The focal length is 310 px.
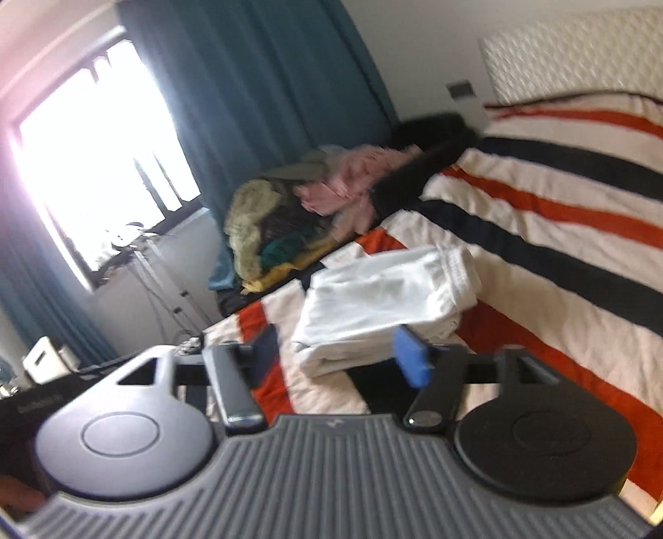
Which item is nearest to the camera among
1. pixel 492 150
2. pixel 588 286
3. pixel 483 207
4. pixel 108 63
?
pixel 588 286

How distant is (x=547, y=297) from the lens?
1.453 ft

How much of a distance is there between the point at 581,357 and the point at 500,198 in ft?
1.786

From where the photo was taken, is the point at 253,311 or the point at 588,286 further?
the point at 253,311

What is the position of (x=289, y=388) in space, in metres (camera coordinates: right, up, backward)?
(-0.091, -0.260, -0.553)

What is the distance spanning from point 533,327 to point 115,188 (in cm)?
221.0

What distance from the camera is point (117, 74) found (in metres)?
1.385

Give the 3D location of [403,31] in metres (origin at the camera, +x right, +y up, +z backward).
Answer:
(0.389, 1.288, -1.400)

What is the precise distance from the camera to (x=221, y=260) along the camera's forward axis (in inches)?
67.41

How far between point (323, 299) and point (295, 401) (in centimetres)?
23.4

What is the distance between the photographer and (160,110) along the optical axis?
1565 mm

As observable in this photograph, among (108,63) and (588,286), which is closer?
(588,286)

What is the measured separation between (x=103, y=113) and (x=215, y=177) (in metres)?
0.990

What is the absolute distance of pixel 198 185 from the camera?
1.619m

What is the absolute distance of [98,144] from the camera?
148.1cm

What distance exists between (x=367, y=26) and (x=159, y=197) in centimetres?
176.9

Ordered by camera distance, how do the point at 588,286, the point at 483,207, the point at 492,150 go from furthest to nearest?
the point at 492,150, the point at 483,207, the point at 588,286

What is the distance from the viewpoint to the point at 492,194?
0.785m

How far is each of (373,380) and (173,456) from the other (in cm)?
49.4

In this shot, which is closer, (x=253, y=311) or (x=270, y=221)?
(x=253, y=311)

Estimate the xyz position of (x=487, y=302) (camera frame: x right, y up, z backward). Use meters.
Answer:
(0.278, -0.087, -0.514)

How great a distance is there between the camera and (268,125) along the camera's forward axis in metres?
1.708

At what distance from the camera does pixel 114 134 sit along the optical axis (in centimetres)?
151.1
